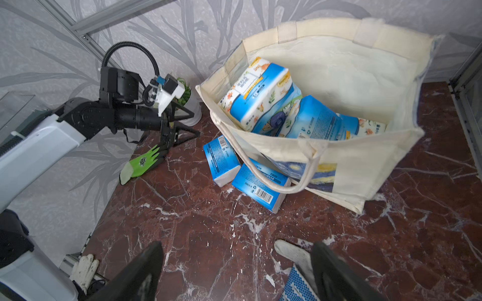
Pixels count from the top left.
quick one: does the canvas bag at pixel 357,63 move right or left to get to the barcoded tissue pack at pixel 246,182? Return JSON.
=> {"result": "left"}
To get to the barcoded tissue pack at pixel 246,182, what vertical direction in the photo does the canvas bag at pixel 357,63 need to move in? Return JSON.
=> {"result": "down"}
